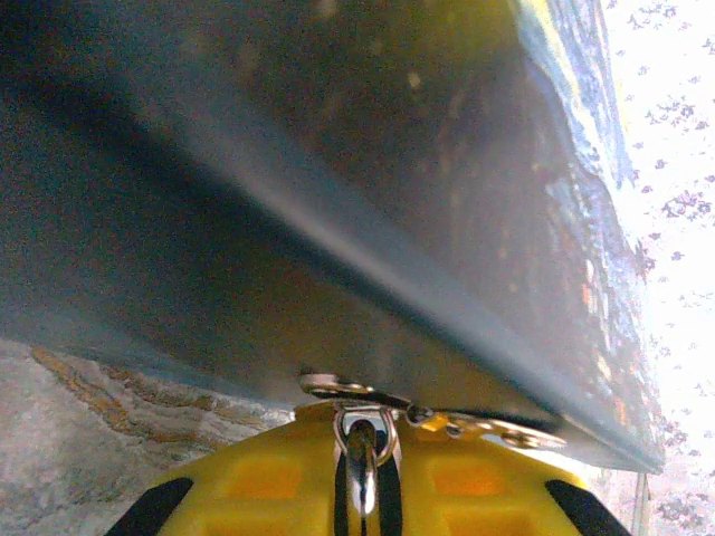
From the camera's viewpoint, the farther of the spot at pixel (637,128) and the spot at pixel (202,438) is the spot at pixel (637,128).
The actual distance between the spot at pixel (202,438) and the spot at pixel (637,128) is close to 62.7cm.
Seen from the camera, the spot at pixel (91,424) lies at a depth of 7.5cm.
The spot at pixel (667,486) lies at a distance from the spot at pixel (645,91) of about 52.2cm.
The z-distance from the camera to the spot at pixel (645,91) is 53.4cm.
The z-distance from the camera to the spot at pixel (610,19) is 54.1cm.
From the viewpoint of this photo, the spot at pixel (667,486) is 58.9cm away.
